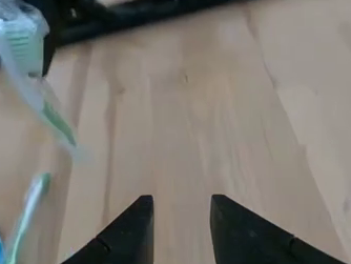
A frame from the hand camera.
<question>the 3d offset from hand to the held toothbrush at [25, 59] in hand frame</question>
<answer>2.7 in left, then 1.5 in up, then 2.8 in forward</answer>
